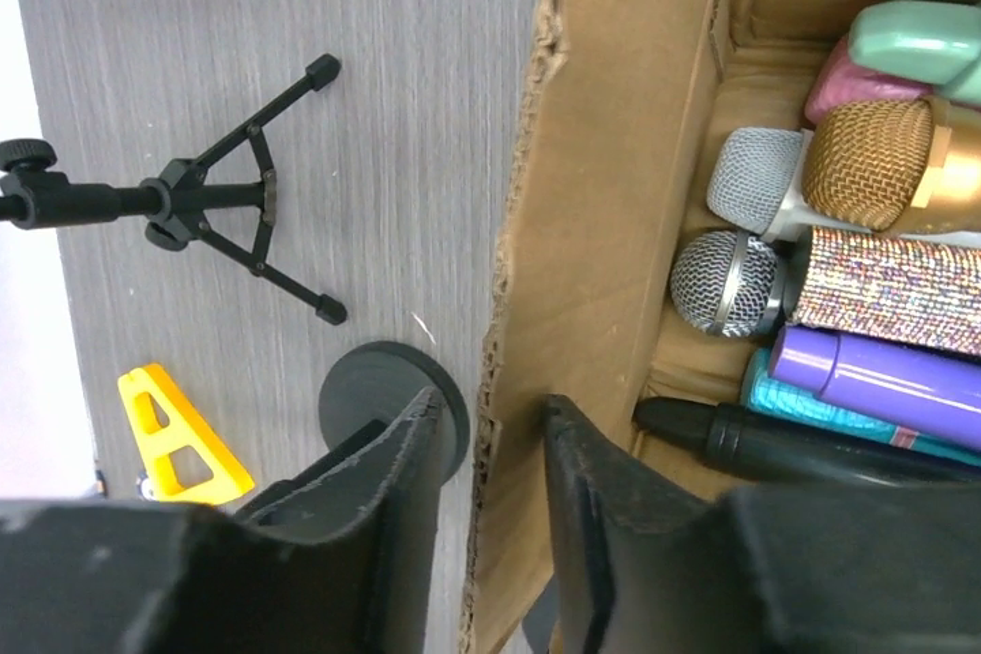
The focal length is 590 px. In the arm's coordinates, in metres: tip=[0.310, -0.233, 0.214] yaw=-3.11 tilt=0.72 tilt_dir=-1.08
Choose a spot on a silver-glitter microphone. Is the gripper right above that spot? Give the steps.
Silver-glitter microphone: pixel (755, 198)
Going straight down, the gripper lands at: (628, 283)
Gap right in the image ≈ 0.061 m
Gap up in the image ≈ 0.048 m
Image right, in the arm's axes = (cos(yaw), sin(yaw)) = (cos(-3.11), sin(-3.11)) = (-1.000, -0.032)
Image up, in the arm's axes = (-sin(yaw), cos(yaw)) = (0.032, -1.000)
Move = gap right × image right + gap up × image up = 0.061 × (-1.000, -0.032) + 0.048 × (0.032, -1.000) = (-0.059, -0.050) m
New position = tip + move = (0.310, -0.233) + (-0.059, -0.050) = (0.251, -0.283) m
Distance to move = √((-0.059)² + (-0.050)²) = 0.077 m
Lined up (within 0.02 m)? 0.077 ≥ 0.02, so no
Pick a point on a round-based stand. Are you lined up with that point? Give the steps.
Round-based stand: pixel (386, 371)
Going straight down, the gripper lands at: (628, 283)
Gap right in the image ≈ -0.149 m
Gap up in the image ≈ -0.063 m
Image right, in the arm's axes = (cos(yaw), sin(yaw)) = (cos(-3.11), sin(-3.11)) = (-1.000, -0.032)
Image up, in the arm's axes = (-sin(yaw), cos(yaw)) = (0.032, -1.000)
Move = gap right × image right + gap up × image up = -0.149 × (-1.000, -0.032) + (-0.063) × (0.032, -1.000) = (0.147, 0.068) m
New position = tip + move = (0.310, -0.233) + (0.147, 0.068) = (0.457, -0.165) m
Distance to move = √(0.147² + 0.068²) = 0.162 m
Lined up (within 0.02 m)? 0.162 ≥ 0.02, so no
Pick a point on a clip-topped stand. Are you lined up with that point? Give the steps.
Clip-topped stand: pixel (40, 203)
Going straight down, the gripper lands at: (628, 283)
Gap right in the image ≈ -0.218 m
Gap up in the image ≈ 0.046 m
Image right, in the arm's axes = (cos(yaw), sin(yaw)) = (cos(-3.11), sin(-3.11)) = (-1.000, -0.032)
Image up, in the arm's axes = (-sin(yaw), cos(yaw)) = (0.032, -1.000)
Move = gap right × image right + gap up × image up = -0.218 × (-1.000, -0.032) + 0.046 × (0.032, -1.000) = (0.219, -0.039) m
New position = tip + move = (0.310, -0.233) + (0.219, -0.039) = (0.529, -0.272) m
Distance to move = √(0.219² + (-0.039)²) = 0.222 m
Lined up (within 0.02 m)? 0.222 ≥ 0.02, so no
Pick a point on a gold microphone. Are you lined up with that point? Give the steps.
Gold microphone: pixel (919, 169)
Going straight down, the gripper lands at: (628, 283)
Gap right in the image ≈ 0.109 m
Gap up in the image ≈ 0.059 m
Image right, in the arm's axes = (cos(yaw), sin(yaw)) = (cos(-3.11), sin(-3.11)) = (-1.000, -0.032)
Image up, in the arm's axes = (-sin(yaw), cos(yaw)) = (0.032, -1.000)
Move = gap right × image right + gap up × image up = 0.109 × (-1.000, -0.032) + 0.059 × (0.032, -1.000) = (-0.107, -0.062) m
New position = tip + move = (0.310, -0.233) + (-0.107, -0.062) = (0.203, -0.295) m
Distance to move = √((-0.107)² + (-0.062)²) = 0.124 m
Lined up (within 0.02 m)? 0.124 ≥ 0.02, so no
